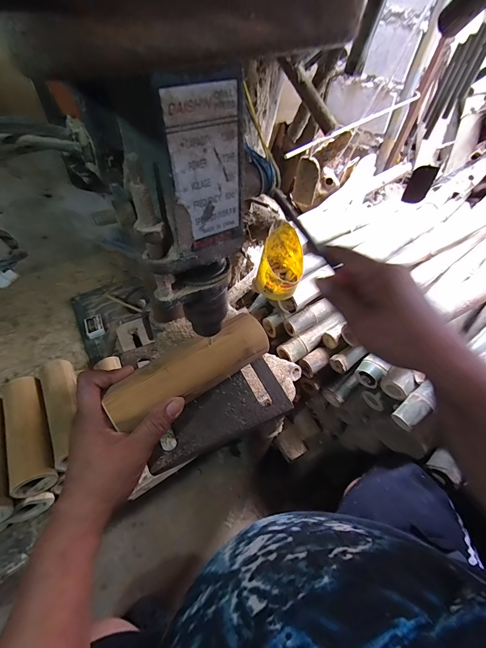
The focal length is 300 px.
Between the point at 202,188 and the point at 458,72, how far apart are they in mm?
476

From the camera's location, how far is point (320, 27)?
0.117m

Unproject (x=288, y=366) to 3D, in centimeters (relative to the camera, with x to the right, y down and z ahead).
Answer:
(9.7, 9.2, 64.9)

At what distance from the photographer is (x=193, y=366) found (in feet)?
1.015

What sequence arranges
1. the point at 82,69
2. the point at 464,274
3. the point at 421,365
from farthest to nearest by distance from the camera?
the point at 464,274
the point at 421,365
the point at 82,69

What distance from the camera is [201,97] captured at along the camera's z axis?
146mm

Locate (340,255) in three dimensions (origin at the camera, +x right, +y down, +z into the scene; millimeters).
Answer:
(86, -60, 266)

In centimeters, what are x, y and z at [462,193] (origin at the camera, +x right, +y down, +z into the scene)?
(104.1, -62.1, 143.5)

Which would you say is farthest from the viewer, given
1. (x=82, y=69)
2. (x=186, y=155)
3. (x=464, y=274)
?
(x=464, y=274)

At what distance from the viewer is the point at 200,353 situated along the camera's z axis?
31.5cm

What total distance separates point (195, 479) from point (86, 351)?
22.46 inches

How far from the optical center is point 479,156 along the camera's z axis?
1540 millimetres

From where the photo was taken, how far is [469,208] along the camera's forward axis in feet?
4.872

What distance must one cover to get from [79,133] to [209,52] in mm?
147

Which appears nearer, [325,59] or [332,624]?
[332,624]

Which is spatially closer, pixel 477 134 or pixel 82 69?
pixel 82 69

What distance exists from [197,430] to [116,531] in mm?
825

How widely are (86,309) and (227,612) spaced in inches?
26.02

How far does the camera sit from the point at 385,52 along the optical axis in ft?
4.789

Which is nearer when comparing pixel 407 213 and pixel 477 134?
pixel 407 213

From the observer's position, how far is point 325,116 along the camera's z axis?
52.5cm

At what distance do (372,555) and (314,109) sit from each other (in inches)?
25.59

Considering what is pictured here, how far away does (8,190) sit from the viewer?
2.321 feet
